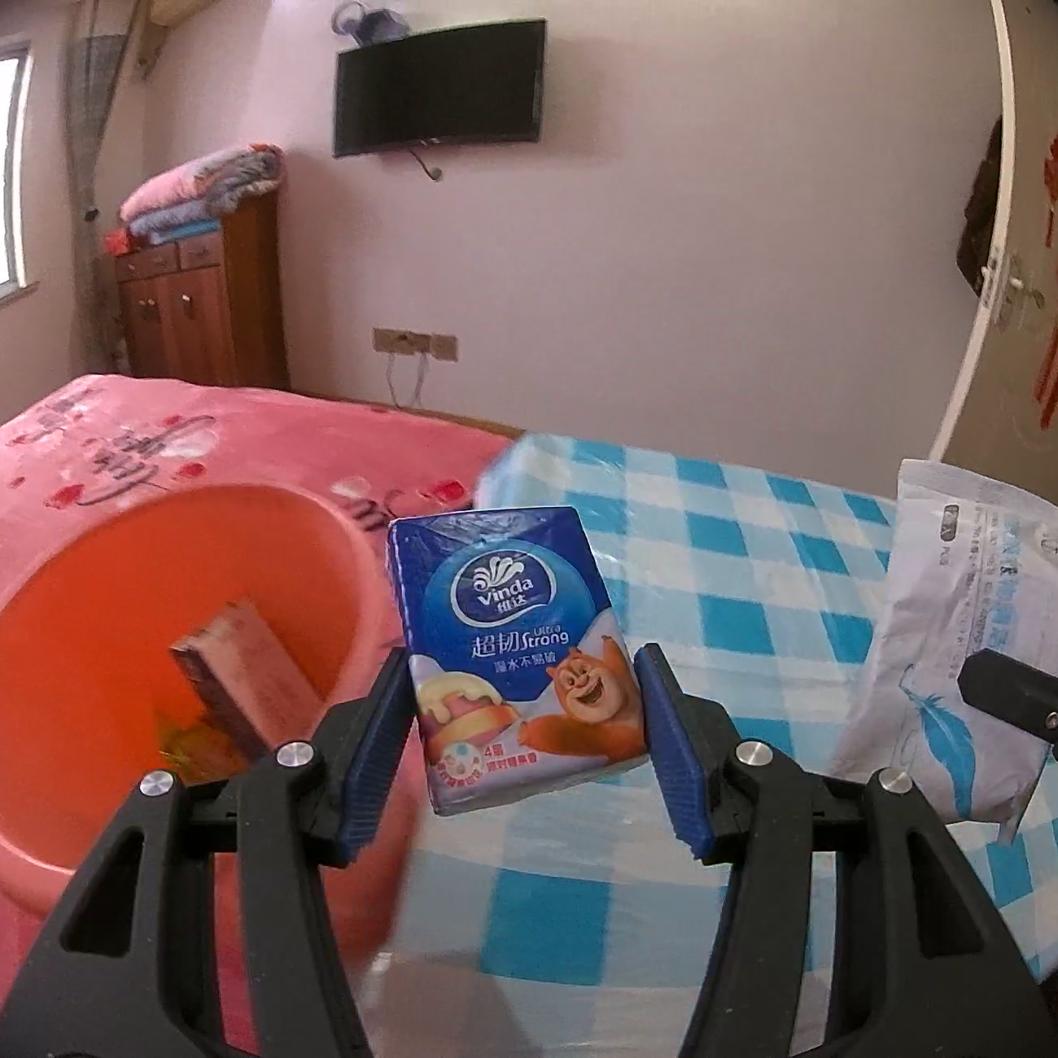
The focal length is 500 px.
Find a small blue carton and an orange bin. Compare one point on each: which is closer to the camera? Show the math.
Small blue carton: pixel (526, 684), depth ≈ 10.7 cm
Orange bin: pixel (295, 553), depth ≈ 23.2 cm
Comparison: 10.7 < 23.2
Answer: small blue carton
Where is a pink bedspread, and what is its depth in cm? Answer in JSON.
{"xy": [110, 442], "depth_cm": 71.6}
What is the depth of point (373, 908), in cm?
17.3
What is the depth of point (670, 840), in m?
0.215
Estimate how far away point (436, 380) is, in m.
1.757
